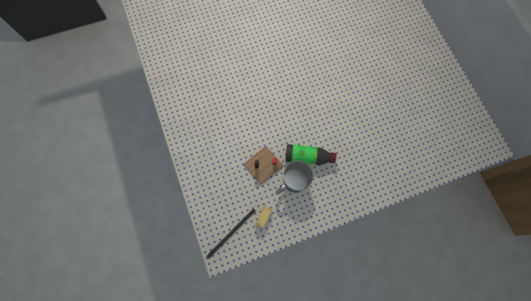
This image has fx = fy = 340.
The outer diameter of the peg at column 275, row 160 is 1.4 cm.
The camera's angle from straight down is 16 deg.
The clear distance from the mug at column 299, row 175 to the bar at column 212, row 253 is 7.2 cm.
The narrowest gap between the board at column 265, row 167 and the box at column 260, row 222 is 6.1 cm.
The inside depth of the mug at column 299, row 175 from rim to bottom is 6.8 cm.
